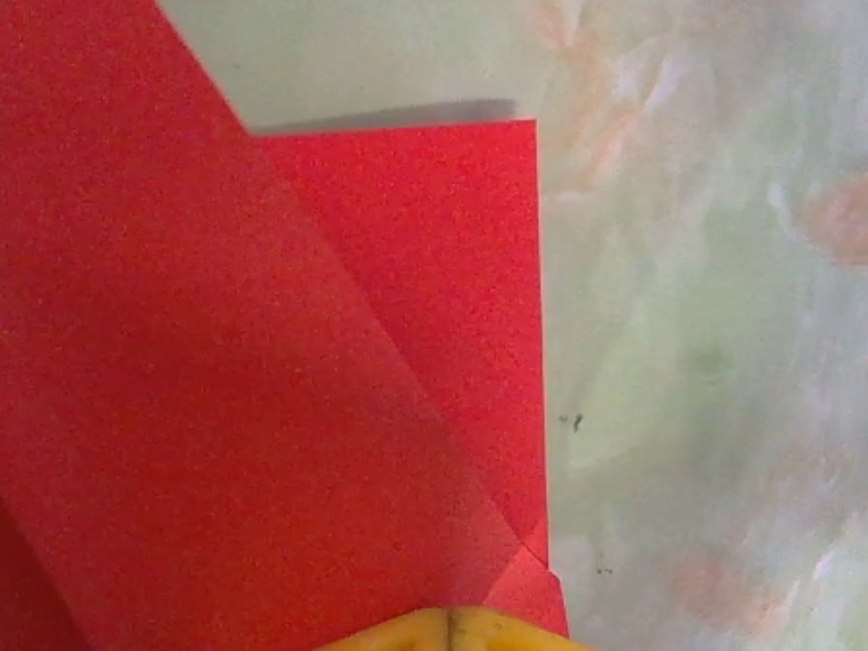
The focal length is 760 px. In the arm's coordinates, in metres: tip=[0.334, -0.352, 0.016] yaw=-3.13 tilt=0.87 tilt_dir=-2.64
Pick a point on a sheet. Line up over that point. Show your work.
Sheet: at (341, 516)
Where the gripper would land: (450, 597)
Error right in the picture ≈ -0.018 m
Error up in the picture ≈ 0.015 m
Picture right, in the arm's axes = (cos(yaw), sin(yaw)) = (cos(-3.13), sin(-3.13)) = (-1.000, -0.012)
Picture up, in the arm's axes = (-sin(yaw), cos(yaw)) = (0.012, -1.000)
Move = error right · picture right + error up · picture up = -0.018 · (-1.000, -0.012) + 0.015 · (0.012, -1.000) = (0.018, -0.015) m
Target = tip + move = (0.334, -0.352) + (0.018, -0.015) = (0.352, -0.367) m
Distance to move = √(0.018² + (-0.015)²) = 0.023 m
Lined up before moving (within 0.02 m)? 0.023 ≥ 0.02, so no
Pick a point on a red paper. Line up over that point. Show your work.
Red paper: at (113, 438)
Where the gripper would land: (450, 597)
Error right in the picture ≈ -0.040 m
Error up in the picture ≈ 0.026 m
Picture right, in the arm's axes = (cos(yaw), sin(yaw)) = (cos(-3.13), sin(-3.13)) = (-1.000, -0.012)
Picture up, in the arm's axes = (-sin(yaw), cos(yaw)) = (0.012, -1.000)
Move = error right · picture right + error up · picture up = -0.040 · (-1.000, -0.012) + 0.026 · (0.012, -1.000) = (0.040, -0.026) m
Target = tip + move = (0.334, -0.352) + (0.040, -0.026) = (0.374, -0.378) m
Distance to move = √(0.040² + (-0.026)²) = 0.048 m
Lined up before moving (within 0.02 m)? 0.048 ≥ 0.02, so no
